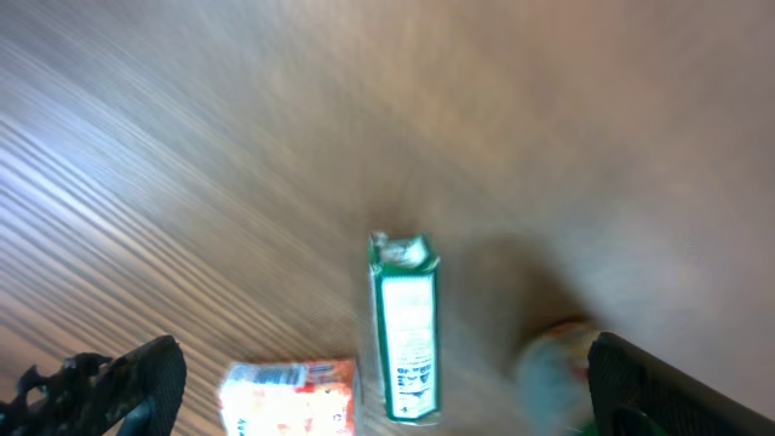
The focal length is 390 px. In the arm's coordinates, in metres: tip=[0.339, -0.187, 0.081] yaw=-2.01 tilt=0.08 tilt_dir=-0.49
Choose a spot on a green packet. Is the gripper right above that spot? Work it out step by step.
Green packet: at (402, 258)
Spot straight below the gripper: (387, 220)
Gap right in the picture ≈ 0.007 m
Gap up in the picture ≈ -0.007 m
Picture right, in the arm's axes = (cos(yaw), sin(yaw)) = (cos(-2.01), sin(-2.01)) = (-0.425, -0.905)
Picture up, in the arm's axes = (-sin(yaw), cos(yaw)) = (0.905, -0.425)
Move = gap right × picture right + gap up × picture up = 0.007 × (-0.425, -0.905) + (-0.007) × (0.905, -0.425) = (-0.009, -0.003) m
Goal = tip + move = (0.339, -0.187) + (-0.009, -0.003) = (0.330, -0.190) m
Length of the move = √((-0.009)² + (-0.003)²) = 0.009 m
Lined up (within 0.02 m)? 0.009 < 0.02, so yes
